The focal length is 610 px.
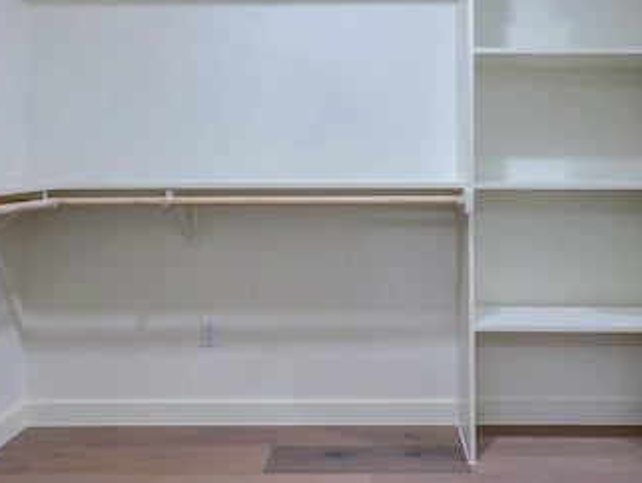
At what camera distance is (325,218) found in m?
2.47

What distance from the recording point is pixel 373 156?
7.90 ft

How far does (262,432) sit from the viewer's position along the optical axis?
2.53 m

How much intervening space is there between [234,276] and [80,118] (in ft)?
2.90

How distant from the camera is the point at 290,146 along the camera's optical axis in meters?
2.43

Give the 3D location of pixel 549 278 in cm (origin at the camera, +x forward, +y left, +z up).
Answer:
(246, -92, -14)

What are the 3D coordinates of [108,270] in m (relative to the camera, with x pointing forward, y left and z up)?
(2.56, 0.85, -0.10)

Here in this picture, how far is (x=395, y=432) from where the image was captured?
250cm

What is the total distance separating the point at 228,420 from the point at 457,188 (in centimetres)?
132

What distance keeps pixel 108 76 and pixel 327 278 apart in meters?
1.20

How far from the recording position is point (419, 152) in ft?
7.86

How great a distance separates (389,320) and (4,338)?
58.2 inches

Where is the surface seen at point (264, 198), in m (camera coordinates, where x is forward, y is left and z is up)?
(2.19, 0.20, 0.16)

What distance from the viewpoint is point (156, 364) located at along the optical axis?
261 cm

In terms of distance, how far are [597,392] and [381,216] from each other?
1122mm

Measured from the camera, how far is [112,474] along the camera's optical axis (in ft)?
7.40

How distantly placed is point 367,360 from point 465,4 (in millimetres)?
1431

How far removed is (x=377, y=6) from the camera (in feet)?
7.63
